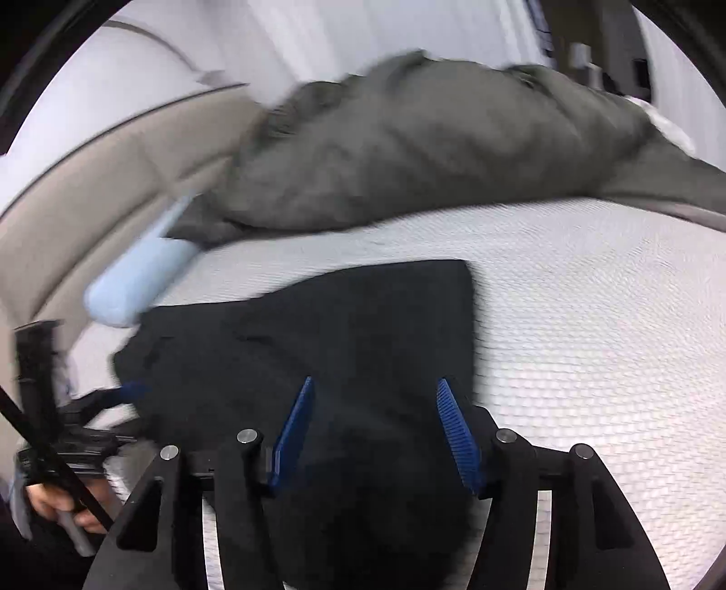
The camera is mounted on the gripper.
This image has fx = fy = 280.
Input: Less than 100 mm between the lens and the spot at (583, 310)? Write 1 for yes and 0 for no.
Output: 0
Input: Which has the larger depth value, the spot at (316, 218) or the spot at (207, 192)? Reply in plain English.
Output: Comparing the spot at (207, 192) and the spot at (316, 218), the more distant object is the spot at (207, 192).
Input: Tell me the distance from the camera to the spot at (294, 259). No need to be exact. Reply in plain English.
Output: The picture puts the spot at (294, 259) at a depth of 474 mm.
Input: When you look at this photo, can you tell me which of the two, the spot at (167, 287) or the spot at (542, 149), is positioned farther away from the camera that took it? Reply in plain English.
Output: Out of the spot at (167, 287) and the spot at (542, 149), the one further from the camera is the spot at (167, 287).
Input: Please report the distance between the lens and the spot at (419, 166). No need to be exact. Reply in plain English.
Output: The spot at (419, 166) appears at a camera distance of 399 mm.
